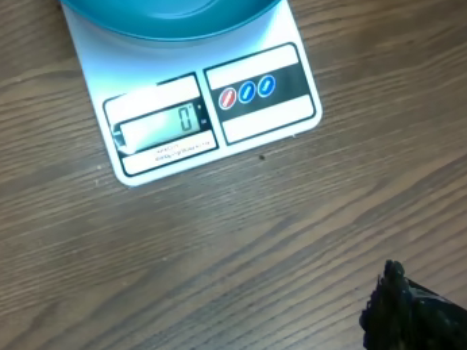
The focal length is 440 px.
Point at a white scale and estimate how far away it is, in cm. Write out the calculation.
Location: (200, 99)
Opposite edges: (92, 100), (300, 36)
Size in pixels = sqrt((300 - 92)^2 + (100 - 36)^2) = 218 px
True size: about 15.1 cm
Depth = focal length * true size / size in pixels = 440 * 15.1 / 218 = 30.5 cm
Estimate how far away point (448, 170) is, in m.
0.321
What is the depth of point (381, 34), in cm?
33.0
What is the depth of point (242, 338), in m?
0.306
